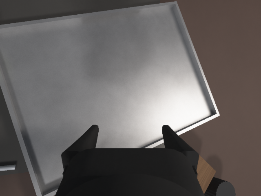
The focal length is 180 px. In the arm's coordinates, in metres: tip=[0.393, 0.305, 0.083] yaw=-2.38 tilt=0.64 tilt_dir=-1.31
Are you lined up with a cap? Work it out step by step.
Cap: pixel (219, 188)
Where the gripper would land if lowered straight down: (112, 128)
Gap right in the image ≈ 0.150 m
Gap up in the image ≈ -0.083 m
Image right, in the arm's axes = (cos(yaw), sin(yaw)) = (cos(-2.38), sin(-2.38)) = (-0.724, -0.690)
Image up, in the arm's axes = (-sin(yaw), cos(yaw)) = (0.690, -0.724)
Move = gap right * image right + gap up * image up = 0.150 * (-0.724, -0.690) + (-0.083) * (0.690, -0.724) = (-0.166, -0.043) m
New position = tip + move = (0.393, 0.305) + (-0.166, -0.043) = (0.227, 0.262) m
Length of the move = sqrt((-0.166)^2 + (-0.043)^2) = 0.171 m
Lined up (within 0.02 m)? 0.171 >= 0.02, so no
